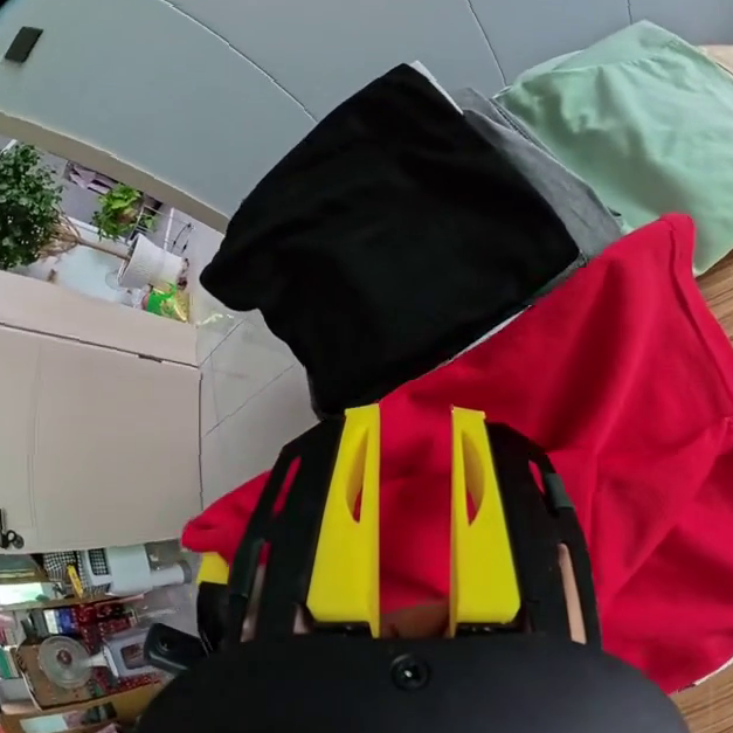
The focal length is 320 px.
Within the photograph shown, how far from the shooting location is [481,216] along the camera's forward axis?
0.731 feet

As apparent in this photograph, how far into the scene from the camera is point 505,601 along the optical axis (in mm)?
49

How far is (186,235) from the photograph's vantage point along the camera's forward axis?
2589 millimetres

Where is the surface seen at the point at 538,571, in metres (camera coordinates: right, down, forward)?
(0.036, 0.043, 0.054)

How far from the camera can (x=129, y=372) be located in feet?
4.719

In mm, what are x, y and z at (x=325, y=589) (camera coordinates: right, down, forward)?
(-10, 46, 58)

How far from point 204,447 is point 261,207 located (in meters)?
1.591

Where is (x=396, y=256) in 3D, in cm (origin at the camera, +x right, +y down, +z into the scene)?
(2.1, -8.3, 24.0)

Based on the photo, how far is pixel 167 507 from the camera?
1.378m

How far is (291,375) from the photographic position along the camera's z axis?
1328 millimetres

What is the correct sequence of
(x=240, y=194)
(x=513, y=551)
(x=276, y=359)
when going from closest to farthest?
1. (x=513, y=551)
2. (x=240, y=194)
3. (x=276, y=359)

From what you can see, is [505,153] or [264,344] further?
[264,344]

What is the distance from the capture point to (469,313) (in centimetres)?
21.6

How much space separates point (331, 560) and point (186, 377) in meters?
1.911

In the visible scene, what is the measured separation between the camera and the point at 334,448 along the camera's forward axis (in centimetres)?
9.6

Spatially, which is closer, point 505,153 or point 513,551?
point 513,551

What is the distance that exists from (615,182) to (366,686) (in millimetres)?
376

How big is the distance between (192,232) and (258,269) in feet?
9.376

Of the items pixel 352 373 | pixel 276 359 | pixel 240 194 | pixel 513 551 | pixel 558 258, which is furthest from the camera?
pixel 276 359

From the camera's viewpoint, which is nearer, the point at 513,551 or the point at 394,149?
the point at 513,551

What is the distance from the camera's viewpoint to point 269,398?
136.9cm

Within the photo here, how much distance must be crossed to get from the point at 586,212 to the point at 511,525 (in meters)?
0.250

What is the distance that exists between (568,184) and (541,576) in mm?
274
